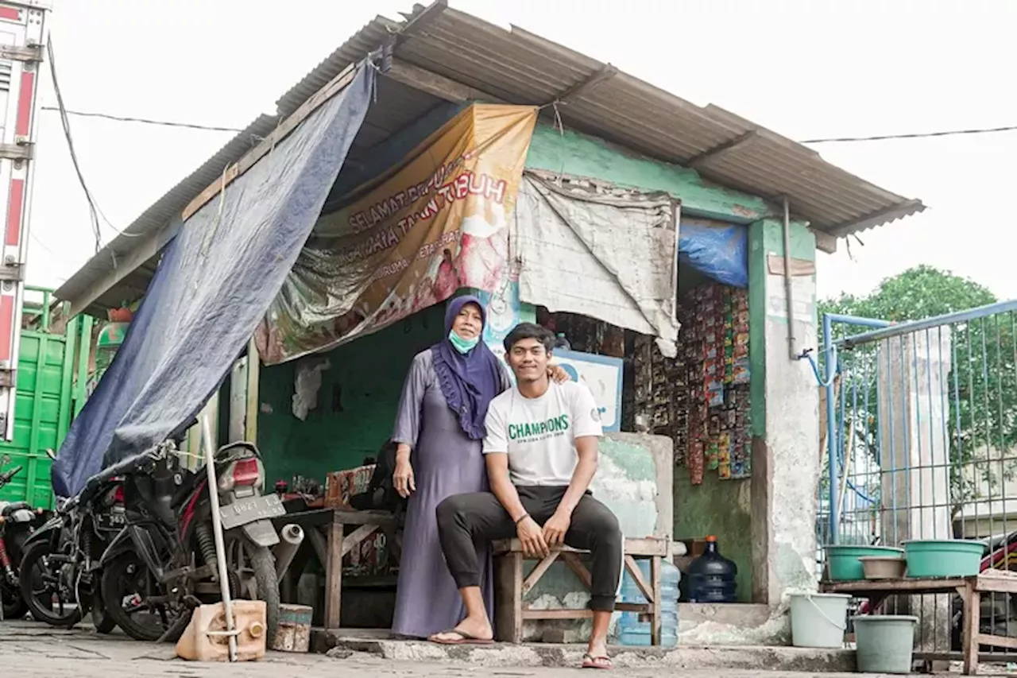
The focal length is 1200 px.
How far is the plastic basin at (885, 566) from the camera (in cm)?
702.7
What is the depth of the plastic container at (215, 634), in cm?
491.4
